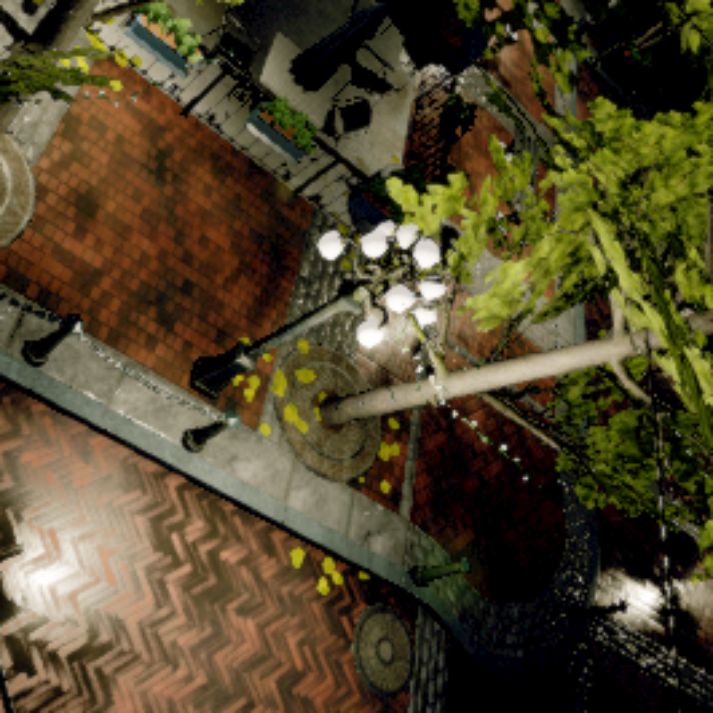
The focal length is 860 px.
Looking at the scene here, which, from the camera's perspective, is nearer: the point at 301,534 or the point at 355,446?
the point at 301,534

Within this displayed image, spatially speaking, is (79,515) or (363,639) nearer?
(79,515)

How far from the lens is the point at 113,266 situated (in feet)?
32.0

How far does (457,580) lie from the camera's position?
39.6 feet

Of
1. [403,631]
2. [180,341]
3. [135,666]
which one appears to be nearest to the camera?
[135,666]

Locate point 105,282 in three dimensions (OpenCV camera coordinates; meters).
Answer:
(-2.87, -0.87, 9.61)

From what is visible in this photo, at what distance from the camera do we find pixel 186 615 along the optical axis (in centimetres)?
914

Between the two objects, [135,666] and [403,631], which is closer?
[135,666]

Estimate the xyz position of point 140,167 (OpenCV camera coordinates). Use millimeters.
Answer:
(-2747, -2413, 10535)

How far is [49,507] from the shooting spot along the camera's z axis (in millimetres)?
8463

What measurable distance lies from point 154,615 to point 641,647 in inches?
359

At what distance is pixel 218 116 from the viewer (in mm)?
11814

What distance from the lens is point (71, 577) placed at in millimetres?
8408

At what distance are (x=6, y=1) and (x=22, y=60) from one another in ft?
16.2

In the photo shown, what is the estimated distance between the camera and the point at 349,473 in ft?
36.9

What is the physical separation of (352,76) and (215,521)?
7.61 metres

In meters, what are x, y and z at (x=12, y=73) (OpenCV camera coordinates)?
(-2.24, -1.84, 5.31)

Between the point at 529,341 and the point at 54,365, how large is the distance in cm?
910

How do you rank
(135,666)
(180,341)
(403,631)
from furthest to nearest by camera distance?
(403,631)
(180,341)
(135,666)

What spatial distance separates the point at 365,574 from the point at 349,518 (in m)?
0.72

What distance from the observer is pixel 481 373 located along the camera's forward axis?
939cm

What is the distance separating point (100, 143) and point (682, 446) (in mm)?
7348

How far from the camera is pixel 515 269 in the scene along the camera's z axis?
805 centimetres
